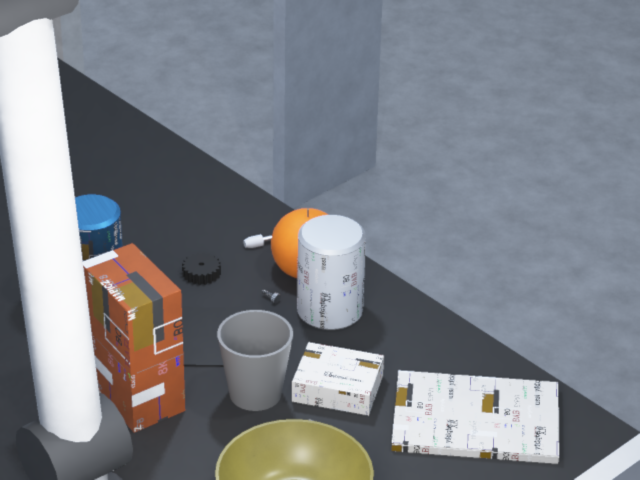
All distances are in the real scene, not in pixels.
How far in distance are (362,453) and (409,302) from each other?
307 mm

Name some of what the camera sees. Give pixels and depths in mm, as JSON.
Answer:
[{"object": "gear", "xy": [201, 268], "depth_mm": 2118}, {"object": "cup", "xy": [255, 357], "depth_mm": 1884}]

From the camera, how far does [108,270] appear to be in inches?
73.59

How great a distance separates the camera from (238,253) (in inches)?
85.29

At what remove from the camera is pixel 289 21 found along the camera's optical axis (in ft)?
11.852

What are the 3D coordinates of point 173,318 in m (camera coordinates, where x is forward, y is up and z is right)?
(1.860, -0.079, -0.147)

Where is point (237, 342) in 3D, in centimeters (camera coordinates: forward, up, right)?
(195.4, -10.8, -8.7)

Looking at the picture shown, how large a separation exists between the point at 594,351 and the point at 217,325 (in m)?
1.610

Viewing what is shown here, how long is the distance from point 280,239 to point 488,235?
1780 millimetres

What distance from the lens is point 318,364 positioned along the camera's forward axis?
196.0 cm

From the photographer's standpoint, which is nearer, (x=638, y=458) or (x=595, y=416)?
(x=638, y=458)

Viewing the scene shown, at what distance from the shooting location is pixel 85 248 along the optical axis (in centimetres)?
201.2

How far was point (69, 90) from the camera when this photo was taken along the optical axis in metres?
2.454

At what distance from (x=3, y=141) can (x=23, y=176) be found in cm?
3.4

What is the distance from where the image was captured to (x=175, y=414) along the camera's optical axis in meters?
1.933

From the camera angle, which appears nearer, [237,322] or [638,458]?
[638,458]

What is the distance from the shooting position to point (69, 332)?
1644mm

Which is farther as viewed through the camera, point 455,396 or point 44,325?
point 455,396
